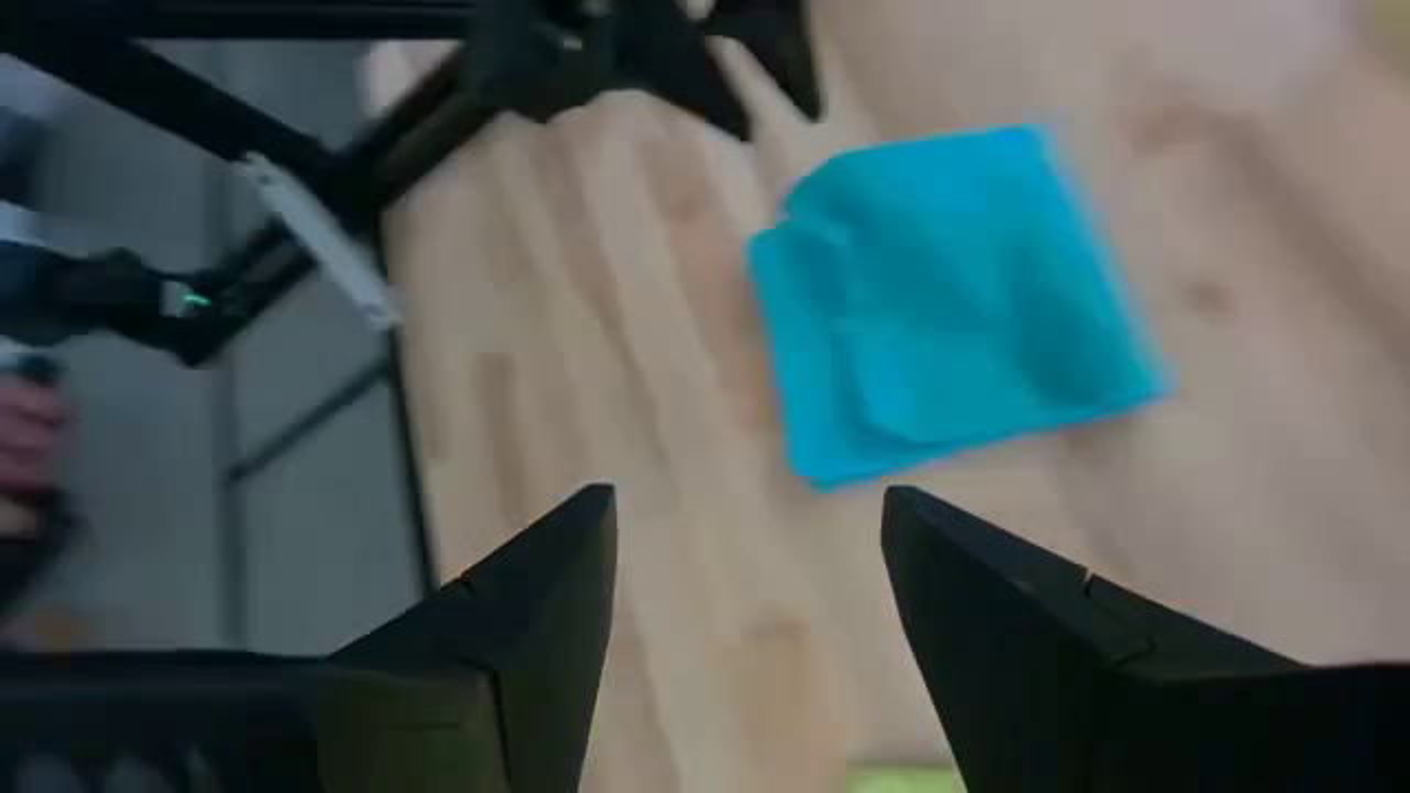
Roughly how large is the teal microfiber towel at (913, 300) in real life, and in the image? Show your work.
Real size ≈ 15.9 cm
Edges: (769, 338), (1106, 250)
Size in pixels = √((1106 - 769)² + (338 - 250)²) = 348 px
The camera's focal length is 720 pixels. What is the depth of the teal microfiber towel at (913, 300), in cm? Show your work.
Distance from the camera = focal length · real size / size in pixels = 720 · 15.9 / 348 = 32.9 cm
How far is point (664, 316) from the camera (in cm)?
42.6
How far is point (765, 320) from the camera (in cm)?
39.0
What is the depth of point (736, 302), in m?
0.403
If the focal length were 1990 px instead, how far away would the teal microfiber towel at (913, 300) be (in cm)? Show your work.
Distance from the camera = focal length · real size / size in pixels = 1990 · 15.9 / 348 = 90.9 cm
